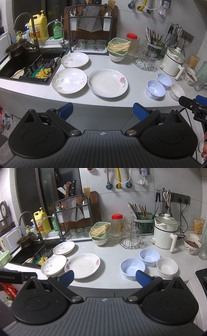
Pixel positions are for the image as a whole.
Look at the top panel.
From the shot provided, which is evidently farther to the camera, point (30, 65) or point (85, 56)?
point (30, 65)

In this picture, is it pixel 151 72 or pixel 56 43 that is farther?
pixel 56 43

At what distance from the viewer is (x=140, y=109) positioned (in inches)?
4.74

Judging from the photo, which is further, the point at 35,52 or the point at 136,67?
the point at 35,52

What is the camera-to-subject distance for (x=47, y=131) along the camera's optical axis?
0.178ft

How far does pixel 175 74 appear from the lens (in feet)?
2.02

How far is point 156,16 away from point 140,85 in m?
0.62

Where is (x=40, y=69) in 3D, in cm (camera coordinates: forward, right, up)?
(66.1, -50.1, 9.4)

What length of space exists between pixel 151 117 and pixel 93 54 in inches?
27.11

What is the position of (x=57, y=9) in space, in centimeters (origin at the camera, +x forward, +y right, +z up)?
(67.6, -44.8, 70.3)

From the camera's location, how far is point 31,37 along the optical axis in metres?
0.71

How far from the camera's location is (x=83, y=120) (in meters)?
0.54

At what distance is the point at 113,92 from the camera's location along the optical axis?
1.540ft

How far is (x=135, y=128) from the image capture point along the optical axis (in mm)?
65

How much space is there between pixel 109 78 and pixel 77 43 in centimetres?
44.0

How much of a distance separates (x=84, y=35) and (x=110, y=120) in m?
0.63

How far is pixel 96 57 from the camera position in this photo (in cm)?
69.0
